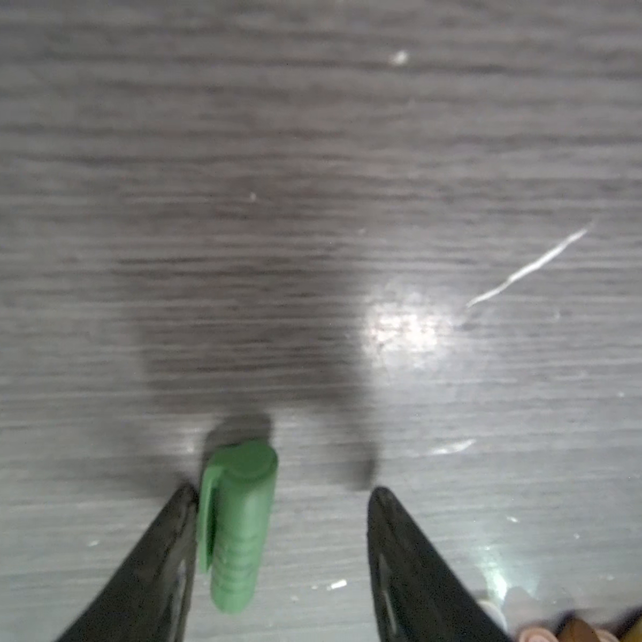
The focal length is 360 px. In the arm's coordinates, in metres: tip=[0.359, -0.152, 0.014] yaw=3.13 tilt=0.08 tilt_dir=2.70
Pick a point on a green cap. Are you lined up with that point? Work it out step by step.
Green cap: pixel (238, 528)
Spot straight below the gripper: (275, 497)
Offset right in the picture: about -0.010 m
Offset up in the picture: about 0.006 m, after correcting for the viewing angle (in raw pixels, the point is below the landing spot)
Picture right, in the arm's axes = (cos(yaw), sin(yaw)) = (cos(3.13), sin(3.13)) = (-1.000, 0.012)
Picture up, in the arm's axes = (-sin(yaw), cos(yaw)) = (-0.012, -1.000)
Move = offset right * picture right + offset up * picture up = -0.010 * (-1.000, 0.012) + 0.006 * (-0.012, -1.000) = (0.010, -0.006) m
Target = tip + move = (0.359, -0.152) + (0.010, -0.006) = (0.369, -0.158) m
Distance to move = sqrt(0.010^2 + (-0.006)^2) = 0.012 m
Lined up (within 0.02 m)? 0.012 < 0.02, so yes
